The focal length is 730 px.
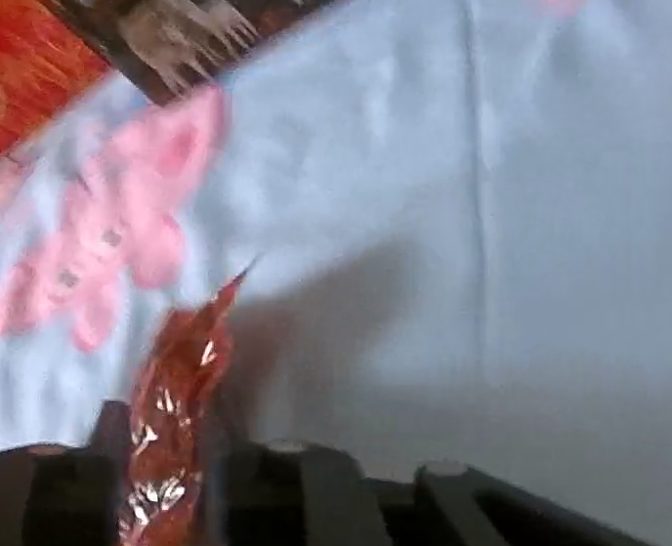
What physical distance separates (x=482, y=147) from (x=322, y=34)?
0.419 ft

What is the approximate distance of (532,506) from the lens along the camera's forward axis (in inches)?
3.30

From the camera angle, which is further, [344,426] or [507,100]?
[507,100]

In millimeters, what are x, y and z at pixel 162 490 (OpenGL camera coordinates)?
(-34, -45, -141)

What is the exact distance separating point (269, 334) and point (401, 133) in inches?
2.74

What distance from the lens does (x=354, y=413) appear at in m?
0.158

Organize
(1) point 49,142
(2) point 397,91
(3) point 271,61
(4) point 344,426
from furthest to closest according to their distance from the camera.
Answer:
(1) point 49,142 > (3) point 271,61 > (2) point 397,91 > (4) point 344,426

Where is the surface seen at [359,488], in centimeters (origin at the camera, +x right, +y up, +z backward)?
(0.4, -2.7, -9.0)

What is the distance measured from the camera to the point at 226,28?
0.312 metres

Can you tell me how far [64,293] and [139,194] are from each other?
54 mm

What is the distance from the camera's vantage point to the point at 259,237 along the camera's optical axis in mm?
223

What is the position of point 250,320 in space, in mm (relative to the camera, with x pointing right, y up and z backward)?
(-24, -13, -201)

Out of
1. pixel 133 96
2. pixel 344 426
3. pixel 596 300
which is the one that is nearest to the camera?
pixel 596 300

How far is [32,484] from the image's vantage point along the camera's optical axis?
0.271 ft

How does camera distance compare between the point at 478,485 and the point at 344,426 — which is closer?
the point at 478,485

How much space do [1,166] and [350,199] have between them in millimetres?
420

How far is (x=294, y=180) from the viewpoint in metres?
0.231

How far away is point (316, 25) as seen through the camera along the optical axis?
0.294 metres

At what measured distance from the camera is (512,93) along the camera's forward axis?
186 millimetres

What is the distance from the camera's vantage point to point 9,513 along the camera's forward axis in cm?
7.3

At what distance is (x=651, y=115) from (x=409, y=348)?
0.075m

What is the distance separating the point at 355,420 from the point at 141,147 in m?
0.228
